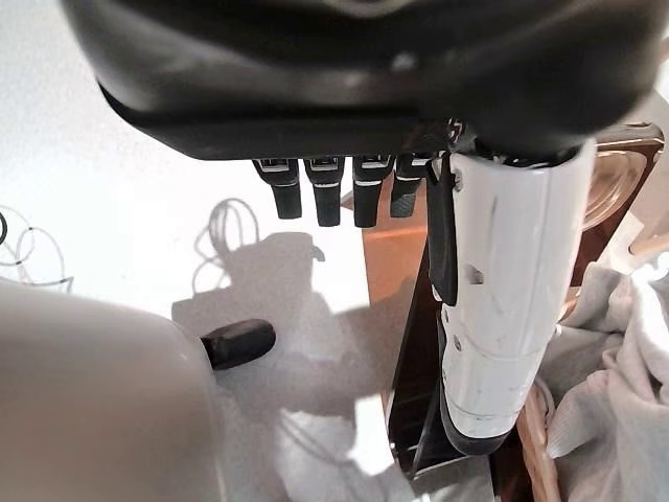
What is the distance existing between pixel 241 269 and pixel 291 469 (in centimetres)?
29.6

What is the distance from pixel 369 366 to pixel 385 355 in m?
0.030

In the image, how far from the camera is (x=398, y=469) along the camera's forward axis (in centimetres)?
51.0

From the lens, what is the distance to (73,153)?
0.492 m

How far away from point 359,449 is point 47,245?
0.530 meters

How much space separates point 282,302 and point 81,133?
1.276 feet

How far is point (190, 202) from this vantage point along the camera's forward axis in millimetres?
513

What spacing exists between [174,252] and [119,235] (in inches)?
3.04

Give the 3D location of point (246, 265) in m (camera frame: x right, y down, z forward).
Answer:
(-0.148, 0.029, 0.515)

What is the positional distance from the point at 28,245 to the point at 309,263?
38.4 centimetres

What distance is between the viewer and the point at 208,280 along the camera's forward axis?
0.500 meters

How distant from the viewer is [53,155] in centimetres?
48.6

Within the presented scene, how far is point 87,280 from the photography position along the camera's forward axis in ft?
1.530

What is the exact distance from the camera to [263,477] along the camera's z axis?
0.475 meters

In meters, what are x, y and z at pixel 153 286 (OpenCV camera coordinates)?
(-0.271, 0.056, 0.482)

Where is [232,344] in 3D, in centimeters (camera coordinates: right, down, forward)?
(-14.6, 12.9, 44.4)

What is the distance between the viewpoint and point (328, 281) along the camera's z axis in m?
0.536

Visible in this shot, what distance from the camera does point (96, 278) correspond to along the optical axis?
0.469 m
